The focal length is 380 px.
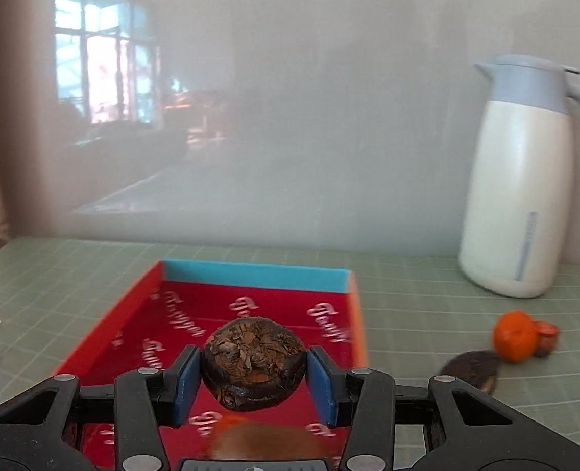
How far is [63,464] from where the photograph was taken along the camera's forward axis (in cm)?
5.0

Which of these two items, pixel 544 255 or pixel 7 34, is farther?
pixel 7 34

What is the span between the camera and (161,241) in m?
0.547

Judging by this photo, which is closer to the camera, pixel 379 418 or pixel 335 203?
pixel 379 418

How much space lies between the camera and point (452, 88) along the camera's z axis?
42.6 centimetres

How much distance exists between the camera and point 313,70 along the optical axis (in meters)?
0.445

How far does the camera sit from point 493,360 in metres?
0.225

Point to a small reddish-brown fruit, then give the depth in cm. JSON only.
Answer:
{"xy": [546, 337], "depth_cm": 26.1}

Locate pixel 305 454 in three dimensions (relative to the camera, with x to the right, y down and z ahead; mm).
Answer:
(8, 96, 149)

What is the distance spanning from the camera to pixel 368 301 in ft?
1.193

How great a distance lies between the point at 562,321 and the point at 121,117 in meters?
0.611

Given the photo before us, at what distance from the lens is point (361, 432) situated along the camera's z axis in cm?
7.1

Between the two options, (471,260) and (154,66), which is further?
(154,66)

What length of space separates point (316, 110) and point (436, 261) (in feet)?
0.780

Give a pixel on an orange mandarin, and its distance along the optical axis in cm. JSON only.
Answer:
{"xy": [515, 337], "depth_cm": 25.6}

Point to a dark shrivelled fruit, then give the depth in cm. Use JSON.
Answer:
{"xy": [472, 367], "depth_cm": 22.8}

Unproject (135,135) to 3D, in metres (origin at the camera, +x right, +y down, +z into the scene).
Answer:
(-0.216, -0.145, 0.500)

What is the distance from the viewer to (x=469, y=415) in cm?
8.2

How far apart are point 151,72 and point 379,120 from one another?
12.18 inches

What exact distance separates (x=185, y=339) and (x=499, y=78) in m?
0.397

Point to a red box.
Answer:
(255, 311)
